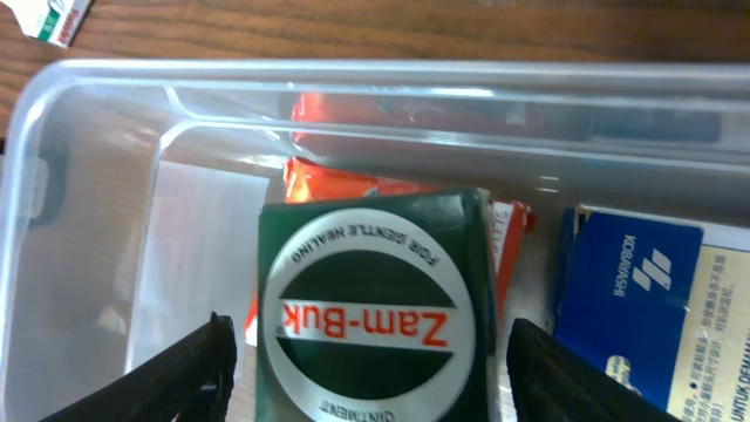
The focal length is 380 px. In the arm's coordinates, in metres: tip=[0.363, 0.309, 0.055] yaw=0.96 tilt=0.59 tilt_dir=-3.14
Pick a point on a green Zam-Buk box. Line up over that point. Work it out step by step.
Green Zam-Buk box: pixel (376, 327)
Spot straight below the gripper: (370, 349)
Gap right in the picture ~ 0.003 m
Gap up in the picture ~ 0.007 m
Picture right, in the arm's axes = (cos(yaw), sin(yaw)) = (cos(0.96), sin(0.96)) = (0.574, 0.819)
Picture up, in the arm's axes = (-sin(yaw), cos(yaw)) = (-0.819, 0.574)
Move = gap right * picture right + gap up * picture up = 0.003 * (0.574, 0.819) + 0.007 * (-0.819, 0.574) = (-0.004, 0.006) m
Goal = tip + move = (0.363, 0.309) + (-0.004, 0.006) = (0.359, 0.315) m
Distance to move = sqrt((-0.004)**2 + 0.006**2) = 0.007 m
Lined up to begin with (within 0.02 m)? 0.007 < 0.02, so yes
